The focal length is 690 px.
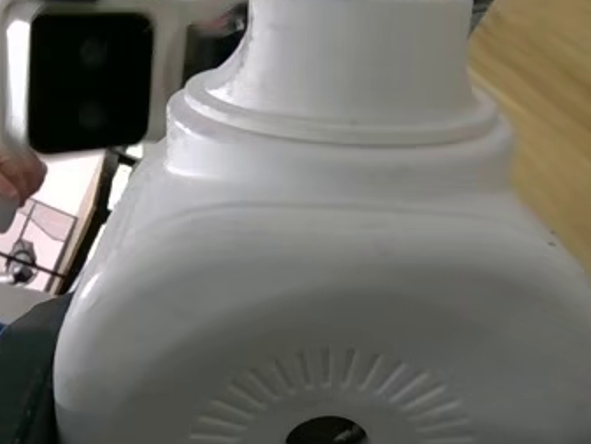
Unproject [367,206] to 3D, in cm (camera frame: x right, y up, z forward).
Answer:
(0.6, 0.1, 6.5)

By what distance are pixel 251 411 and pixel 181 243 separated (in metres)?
0.018

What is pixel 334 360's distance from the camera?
0.065m

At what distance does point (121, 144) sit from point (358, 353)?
144 millimetres

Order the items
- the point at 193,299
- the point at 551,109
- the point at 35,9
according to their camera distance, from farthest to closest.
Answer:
the point at 551,109 → the point at 35,9 → the point at 193,299

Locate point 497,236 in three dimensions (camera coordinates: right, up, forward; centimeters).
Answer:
(1.8, -0.1, 6.3)

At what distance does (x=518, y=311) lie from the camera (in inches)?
2.51

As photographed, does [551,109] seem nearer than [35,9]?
No

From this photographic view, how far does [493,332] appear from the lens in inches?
2.53

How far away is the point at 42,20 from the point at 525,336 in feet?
0.496

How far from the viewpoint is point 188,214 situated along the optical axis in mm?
63

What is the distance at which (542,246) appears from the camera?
0.065 metres

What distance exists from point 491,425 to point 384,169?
27 millimetres

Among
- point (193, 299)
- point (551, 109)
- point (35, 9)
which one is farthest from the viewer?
point (551, 109)

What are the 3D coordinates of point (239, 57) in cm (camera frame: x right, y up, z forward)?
(-0.6, 1.8, 7.7)

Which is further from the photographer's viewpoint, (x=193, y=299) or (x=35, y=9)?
(x=35, y=9)

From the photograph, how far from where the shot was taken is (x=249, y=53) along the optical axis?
2.81 inches

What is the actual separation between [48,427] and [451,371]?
4.0cm

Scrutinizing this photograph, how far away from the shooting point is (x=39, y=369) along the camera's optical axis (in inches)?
2.75

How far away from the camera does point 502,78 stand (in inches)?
23.21

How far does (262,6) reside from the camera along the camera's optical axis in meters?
0.068

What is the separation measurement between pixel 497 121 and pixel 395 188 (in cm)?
1.5

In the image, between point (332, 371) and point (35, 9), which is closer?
point (332, 371)
